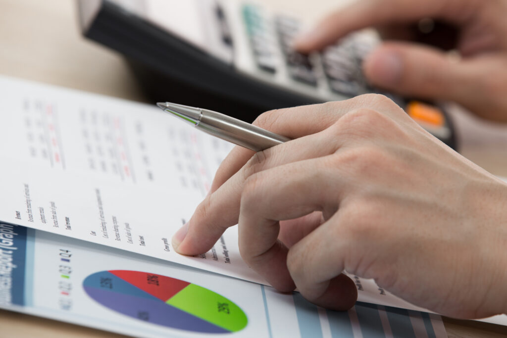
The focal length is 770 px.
Who is nearer to the camera, the orange plastic object or the silver ballpoint pen? Answer in a sentence.
Answer:
The orange plastic object and the silver ballpoint pen differ in depth, and the closer of them is the silver ballpoint pen.
how wide would u say the silver ballpoint pen is
Tell me briefly.
Answer:
Width-wise, the silver ballpoint pen comes in at 0.8 cm.
From end to end, how long is the orange plastic object? Answer in a sentence.
Answer:
The actual length of the orange plastic object is close to 2.3 cm.
